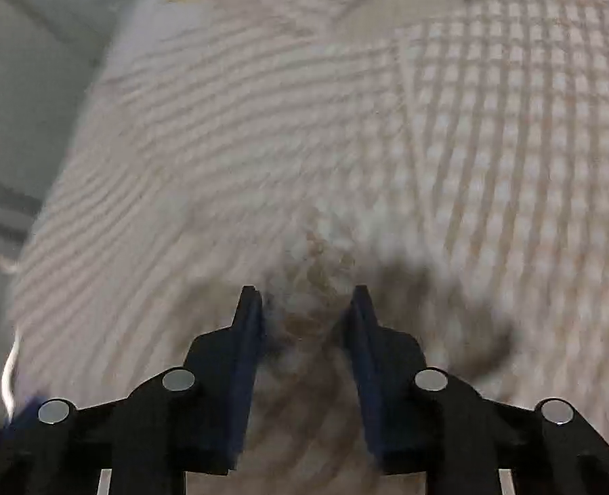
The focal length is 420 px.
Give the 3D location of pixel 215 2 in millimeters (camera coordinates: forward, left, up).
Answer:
(231, 59, 156)

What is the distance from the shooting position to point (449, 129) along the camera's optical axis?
145 mm

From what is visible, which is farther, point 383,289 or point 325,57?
point 325,57

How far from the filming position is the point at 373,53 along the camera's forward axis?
0.17 m

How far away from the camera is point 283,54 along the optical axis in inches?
7.58

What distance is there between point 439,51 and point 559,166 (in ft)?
0.23

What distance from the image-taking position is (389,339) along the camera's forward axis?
99mm

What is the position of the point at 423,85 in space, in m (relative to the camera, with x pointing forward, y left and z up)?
(0.154, -0.048, 0.065)

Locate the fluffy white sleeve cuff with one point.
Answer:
(317, 258)

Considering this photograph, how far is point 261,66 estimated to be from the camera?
0.20 metres

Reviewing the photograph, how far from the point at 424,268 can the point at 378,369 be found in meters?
0.06

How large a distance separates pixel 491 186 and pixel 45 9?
5.122ft

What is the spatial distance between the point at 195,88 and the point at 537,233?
0.609 feet

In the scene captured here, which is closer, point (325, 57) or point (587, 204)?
point (587, 204)

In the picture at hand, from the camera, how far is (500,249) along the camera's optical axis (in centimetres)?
12.8

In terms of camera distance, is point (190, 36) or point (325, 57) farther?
point (190, 36)

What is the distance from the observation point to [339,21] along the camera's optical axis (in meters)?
0.18

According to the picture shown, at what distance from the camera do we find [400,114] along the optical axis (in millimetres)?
156
